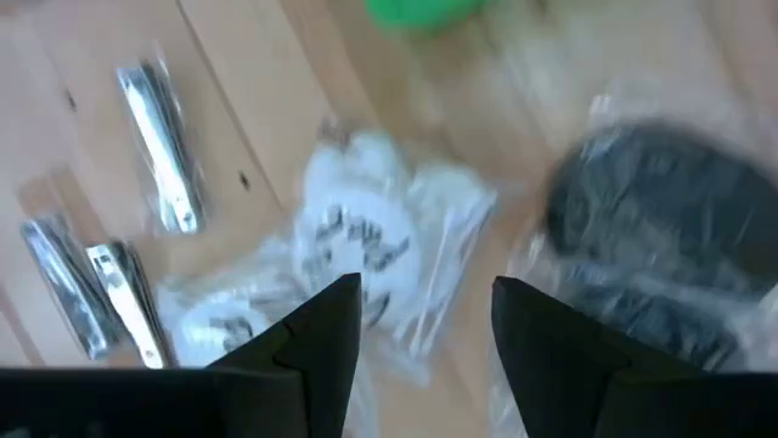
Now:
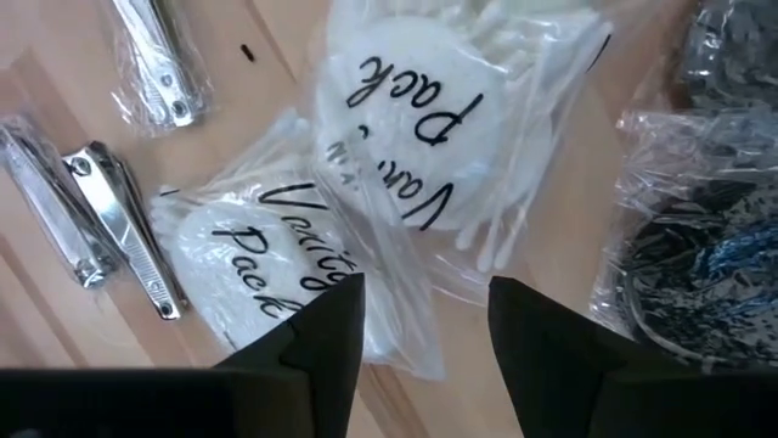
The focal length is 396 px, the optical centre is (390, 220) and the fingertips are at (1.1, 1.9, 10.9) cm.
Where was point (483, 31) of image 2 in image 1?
[410, 199]
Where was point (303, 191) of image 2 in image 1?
[281, 294]
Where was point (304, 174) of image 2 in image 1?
[283, 283]
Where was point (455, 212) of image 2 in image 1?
[392, 314]
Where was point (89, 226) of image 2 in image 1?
[98, 305]
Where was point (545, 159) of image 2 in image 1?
[456, 279]
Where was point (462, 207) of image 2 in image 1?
[397, 311]
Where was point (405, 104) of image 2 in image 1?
[357, 240]
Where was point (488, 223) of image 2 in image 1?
[416, 321]
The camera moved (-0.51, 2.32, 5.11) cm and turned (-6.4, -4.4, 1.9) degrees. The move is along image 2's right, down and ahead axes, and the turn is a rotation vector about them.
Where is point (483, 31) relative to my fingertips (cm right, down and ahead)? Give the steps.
Same point in image 1: (410, 199)
Lens distortion: small
Corrected for the turn = (410, 199) rotated by (6.4, 4.4, -1.9) degrees = (440, 153)
Shift in y = 153 - 31 = 122 px
Pixels from centre = 153 - 220 = -67 px
Depth = (focal length * move down - pixels from centre * move ahead) / shift = (396 * 2.32 - (-67) * 5.11) / 122 = (918.72 - (-342.37)) / 122 = 1261.09 / 122 = 10.3 cm
Right of the camera = (x - centre x) * depth / focal length = (483 - 390) * 10.3 / 396 = 2.4 cm
Down from the camera = (y - centre y) * depth / focal length = (31 - 220) * 10.3 / 396 = -4.9 cm
Offset = (right, down, depth) - fingertips = (2.4, -4.9, 10.3) - (1.1, 1.9, 10.9) = (1.3, -6.8, -0.6) cm
Between the fingers? no
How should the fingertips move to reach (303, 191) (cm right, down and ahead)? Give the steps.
Same point in image 1: (281, 294)
Lens distortion: small
Corrected for the turn = (281, 294) rotated by (6.4, 4.4, -1.9) degrees = (316, 251)
Shift in y = 251 - 191 = 60 px
Pixels from centre = 251 - 220 = 31 px
Depth = (focal length * move down - pixels from centre * move ahead) / shift = (396 * 2.32 - 31 * 5.11) / 60 = (918.72 - 158.41) / 60 = 760.31 / 60 = 12.7 cm
Right of the camera = (x - centre x) * depth / focal length = (303 - 390) * 12.7 / 396 = -2.8 cm
Down from the camera = (y - centre y) * depth / focal length = (191 - 220) * 12.7 / 396 = -0.9 cm
Offset = (right, down, depth) - fingertips = (-2.8, -0.9, 12.7) - (1.1, 1.9, 10.9) = (-3.9, -2.8, 1.8) cm
Between the fingers? no
